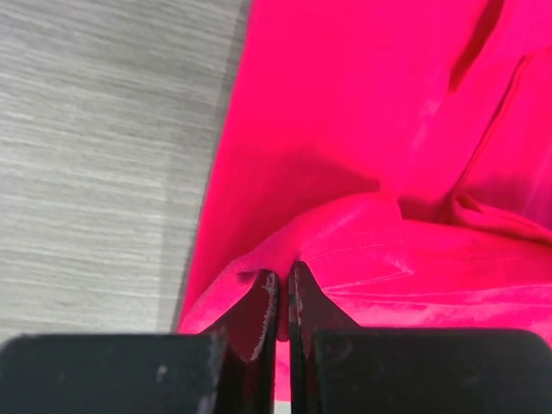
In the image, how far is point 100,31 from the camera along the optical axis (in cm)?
16.4

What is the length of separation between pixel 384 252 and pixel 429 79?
82mm

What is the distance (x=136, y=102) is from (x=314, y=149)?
83 mm

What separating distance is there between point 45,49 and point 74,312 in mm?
138

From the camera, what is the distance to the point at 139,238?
20.9 centimetres

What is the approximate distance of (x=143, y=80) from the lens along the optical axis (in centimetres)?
17.4

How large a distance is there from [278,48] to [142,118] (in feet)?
0.22

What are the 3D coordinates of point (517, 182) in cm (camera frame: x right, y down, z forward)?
(13.0, -1.3, 20.7)

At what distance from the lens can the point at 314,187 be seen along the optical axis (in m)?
0.20

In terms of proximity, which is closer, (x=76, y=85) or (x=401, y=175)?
(x=76, y=85)

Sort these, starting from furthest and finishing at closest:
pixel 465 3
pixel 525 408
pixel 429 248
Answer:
pixel 429 248 → pixel 465 3 → pixel 525 408

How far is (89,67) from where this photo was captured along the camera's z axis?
0.17m

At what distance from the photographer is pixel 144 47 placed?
0.17 m

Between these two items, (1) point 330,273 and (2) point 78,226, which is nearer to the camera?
(1) point 330,273

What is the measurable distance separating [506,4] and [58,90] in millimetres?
192

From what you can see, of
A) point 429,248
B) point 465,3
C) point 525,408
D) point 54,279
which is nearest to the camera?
point 525,408

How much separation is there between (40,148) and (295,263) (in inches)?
5.10

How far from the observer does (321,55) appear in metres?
0.17

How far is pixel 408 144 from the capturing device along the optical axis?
19.2cm

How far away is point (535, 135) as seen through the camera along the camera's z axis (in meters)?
0.20

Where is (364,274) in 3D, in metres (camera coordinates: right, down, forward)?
(0.041, 0.031, 0.180)

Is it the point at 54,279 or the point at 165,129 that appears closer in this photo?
the point at 165,129

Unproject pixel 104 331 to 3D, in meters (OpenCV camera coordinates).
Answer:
(-0.100, 0.073, 0.234)
